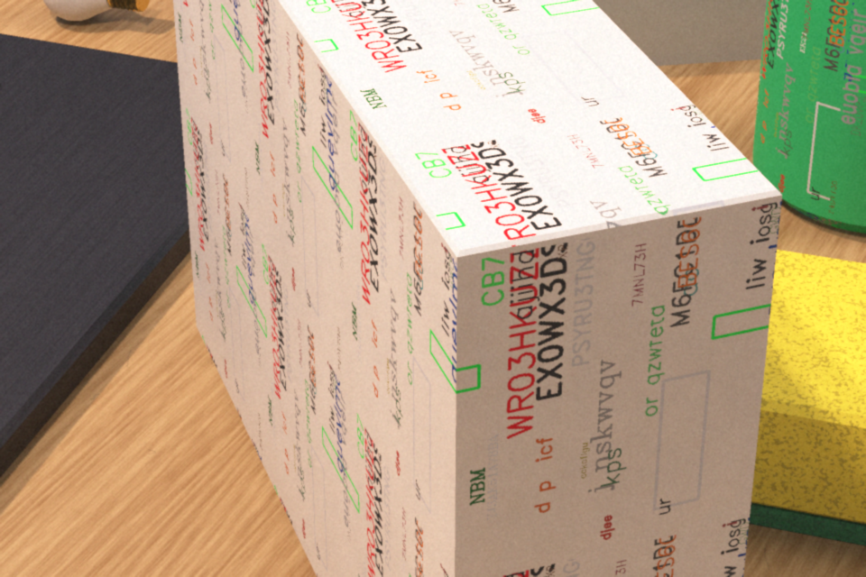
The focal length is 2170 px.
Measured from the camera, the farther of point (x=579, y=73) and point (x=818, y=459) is point (x=818, y=459).
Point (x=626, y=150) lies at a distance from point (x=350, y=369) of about 8.6 cm.
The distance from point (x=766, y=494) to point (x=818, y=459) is 1.8 cm.
